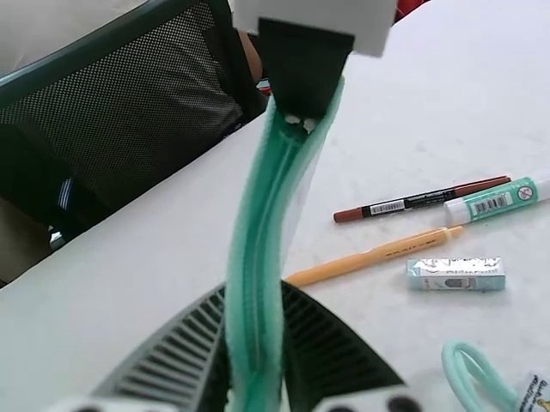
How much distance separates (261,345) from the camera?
0.322 feet

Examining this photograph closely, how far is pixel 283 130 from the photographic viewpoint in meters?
0.104

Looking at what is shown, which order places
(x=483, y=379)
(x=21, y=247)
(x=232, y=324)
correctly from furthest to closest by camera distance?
1. (x=21, y=247)
2. (x=483, y=379)
3. (x=232, y=324)

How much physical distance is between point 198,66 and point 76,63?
0.187 metres

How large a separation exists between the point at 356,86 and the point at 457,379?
1.275ft

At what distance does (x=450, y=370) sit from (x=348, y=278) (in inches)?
3.75

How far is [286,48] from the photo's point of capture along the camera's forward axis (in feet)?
0.278

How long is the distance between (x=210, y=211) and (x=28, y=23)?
1.520 ft

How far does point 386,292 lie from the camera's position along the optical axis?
27.2 cm

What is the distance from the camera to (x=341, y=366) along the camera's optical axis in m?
0.088

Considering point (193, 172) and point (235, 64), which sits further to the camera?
point (235, 64)

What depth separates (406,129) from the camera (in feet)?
1.310

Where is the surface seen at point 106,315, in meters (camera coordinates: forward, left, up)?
(0.366, 0.158, -0.102)

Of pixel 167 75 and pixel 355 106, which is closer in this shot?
pixel 355 106

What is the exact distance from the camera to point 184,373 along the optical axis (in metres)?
0.086

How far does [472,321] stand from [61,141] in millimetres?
669

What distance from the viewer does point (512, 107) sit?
0.361 m

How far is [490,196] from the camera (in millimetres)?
280

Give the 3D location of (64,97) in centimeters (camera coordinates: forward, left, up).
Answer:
(61.9, 33.5, 17.4)

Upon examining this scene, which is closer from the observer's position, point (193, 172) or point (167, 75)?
point (193, 172)

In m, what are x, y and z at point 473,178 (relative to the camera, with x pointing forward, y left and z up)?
(0.316, -0.161, 0.023)

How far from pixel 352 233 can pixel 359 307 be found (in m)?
0.072

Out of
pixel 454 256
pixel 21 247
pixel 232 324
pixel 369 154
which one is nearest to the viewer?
pixel 232 324
